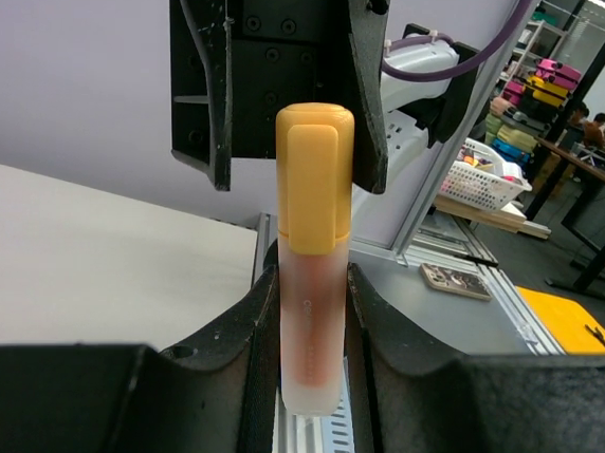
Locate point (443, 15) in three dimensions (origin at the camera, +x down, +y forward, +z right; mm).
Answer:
(-345, 660, 230)

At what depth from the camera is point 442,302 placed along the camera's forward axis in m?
0.77

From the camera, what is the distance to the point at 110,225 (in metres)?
0.65

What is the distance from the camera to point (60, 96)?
2.302 feet

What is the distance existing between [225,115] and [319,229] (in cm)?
4.5

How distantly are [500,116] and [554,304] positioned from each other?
3.87m

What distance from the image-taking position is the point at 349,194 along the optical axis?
0.424ft

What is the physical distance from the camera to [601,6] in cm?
448.4

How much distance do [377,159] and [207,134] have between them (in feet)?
0.27

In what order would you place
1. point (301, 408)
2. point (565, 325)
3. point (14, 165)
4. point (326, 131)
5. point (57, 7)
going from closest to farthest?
point (326, 131) < point (301, 408) < point (57, 7) < point (14, 165) < point (565, 325)

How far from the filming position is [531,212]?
398.3cm

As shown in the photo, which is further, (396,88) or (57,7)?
(57,7)

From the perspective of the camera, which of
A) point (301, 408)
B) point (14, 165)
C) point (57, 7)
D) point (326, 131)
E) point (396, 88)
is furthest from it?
point (14, 165)

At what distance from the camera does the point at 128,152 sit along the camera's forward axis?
75.5 centimetres

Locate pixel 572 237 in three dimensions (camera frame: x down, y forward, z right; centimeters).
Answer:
(10.8, 412.0, 276.6)

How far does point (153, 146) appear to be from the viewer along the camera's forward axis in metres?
0.75

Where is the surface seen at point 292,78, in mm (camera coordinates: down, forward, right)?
(-65, 182, -4)

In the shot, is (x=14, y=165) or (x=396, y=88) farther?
(x=14, y=165)

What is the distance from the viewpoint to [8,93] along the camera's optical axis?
695mm

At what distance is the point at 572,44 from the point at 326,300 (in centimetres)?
598.8

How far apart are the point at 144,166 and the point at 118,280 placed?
0.29 m

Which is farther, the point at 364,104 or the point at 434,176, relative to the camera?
the point at 434,176

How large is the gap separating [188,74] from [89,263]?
0.47m
